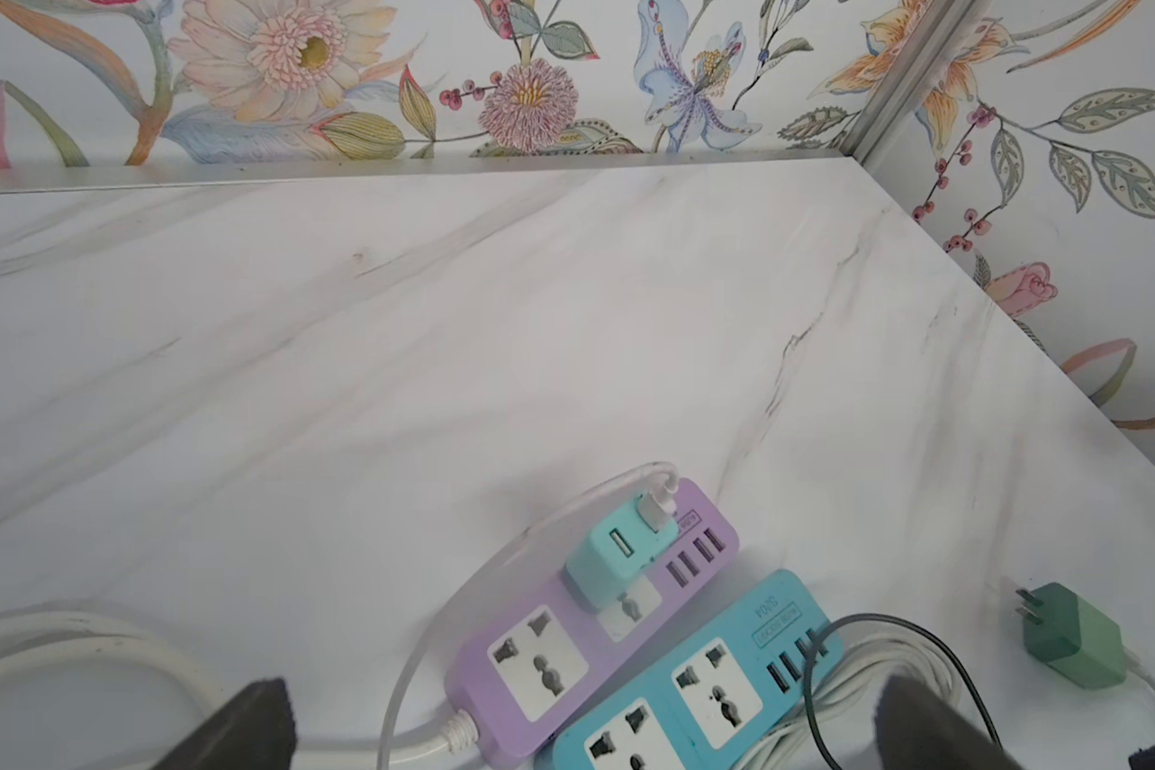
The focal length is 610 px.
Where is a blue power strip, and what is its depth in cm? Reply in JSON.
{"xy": [676, 727], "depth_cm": 25.6}
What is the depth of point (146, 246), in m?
0.360
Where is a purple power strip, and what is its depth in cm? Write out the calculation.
Pixel: (532, 666)
Edges: (549, 578), (625, 659)
Size in the image = sqrt((625 - 549)^2 + (659 - 578)^2) = 111 px
True size: about 4.7 cm
Distance = focal length * true size / size in the image = 610 * 4.7 / 111 = 25.8 cm
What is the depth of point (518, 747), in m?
0.236
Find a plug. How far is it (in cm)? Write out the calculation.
Pixel: (1072, 637)
Edges: (1050, 666), (1091, 605)
Size in the image = sqrt((1091 - 1050)^2 + (666 - 605)^2) = 73 px
True size: about 4.5 cm
Distance = focal length * true size / size in the image = 610 * 4.5 / 73 = 37.6 cm
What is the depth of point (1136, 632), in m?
0.411
